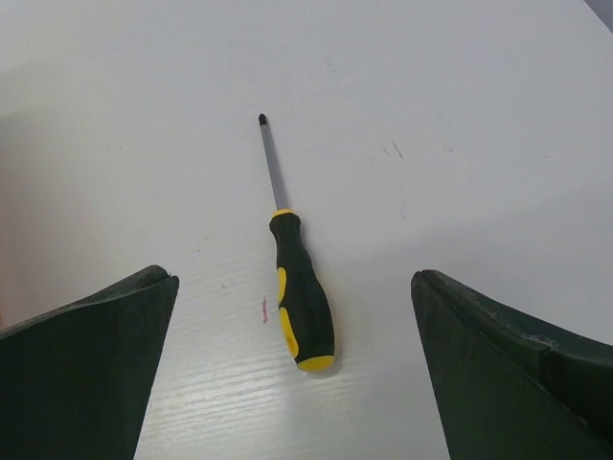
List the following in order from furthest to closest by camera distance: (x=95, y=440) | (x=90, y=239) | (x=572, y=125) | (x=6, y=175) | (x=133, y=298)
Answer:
(x=6, y=175), (x=90, y=239), (x=572, y=125), (x=133, y=298), (x=95, y=440)

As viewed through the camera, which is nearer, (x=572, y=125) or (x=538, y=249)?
(x=538, y=249)

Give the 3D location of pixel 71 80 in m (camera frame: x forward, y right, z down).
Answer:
(0.385, -0.224, -0.143)

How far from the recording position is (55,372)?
0.077 meters

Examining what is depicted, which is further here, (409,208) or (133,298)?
(409,208)

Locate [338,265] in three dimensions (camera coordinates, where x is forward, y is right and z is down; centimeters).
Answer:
(26.1, 2.0, 2.3)

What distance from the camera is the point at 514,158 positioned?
0.275m

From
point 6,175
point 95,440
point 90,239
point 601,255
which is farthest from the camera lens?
point 6,175

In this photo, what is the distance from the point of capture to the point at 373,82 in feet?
1.061

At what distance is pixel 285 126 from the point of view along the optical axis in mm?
318

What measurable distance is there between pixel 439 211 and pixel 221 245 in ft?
0.478

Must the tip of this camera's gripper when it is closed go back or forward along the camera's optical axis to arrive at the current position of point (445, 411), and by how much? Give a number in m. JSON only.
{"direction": "back", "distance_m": 0.030}

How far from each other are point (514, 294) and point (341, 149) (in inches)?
5.80

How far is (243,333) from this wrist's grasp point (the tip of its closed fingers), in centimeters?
11.7

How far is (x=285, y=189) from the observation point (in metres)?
0.293

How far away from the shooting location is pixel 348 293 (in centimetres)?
25.2

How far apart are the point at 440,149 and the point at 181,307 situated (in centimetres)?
20.4

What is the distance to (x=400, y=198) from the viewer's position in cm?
27.5

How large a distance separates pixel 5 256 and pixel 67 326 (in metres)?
0.280

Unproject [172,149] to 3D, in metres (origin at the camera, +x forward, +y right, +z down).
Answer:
(0.326, -0.106, -0.064)

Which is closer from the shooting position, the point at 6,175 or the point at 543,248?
the point at 543,248

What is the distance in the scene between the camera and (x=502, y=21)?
1.085 feet

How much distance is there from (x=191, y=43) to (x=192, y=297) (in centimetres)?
24.7

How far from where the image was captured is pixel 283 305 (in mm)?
233

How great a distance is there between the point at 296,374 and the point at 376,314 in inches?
2.28

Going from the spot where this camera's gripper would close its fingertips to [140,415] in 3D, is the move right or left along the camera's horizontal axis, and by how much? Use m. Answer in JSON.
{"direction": "left", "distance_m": 0.044}

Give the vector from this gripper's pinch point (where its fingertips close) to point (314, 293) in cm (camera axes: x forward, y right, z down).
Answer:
(8.5, 1.0, 1.8)
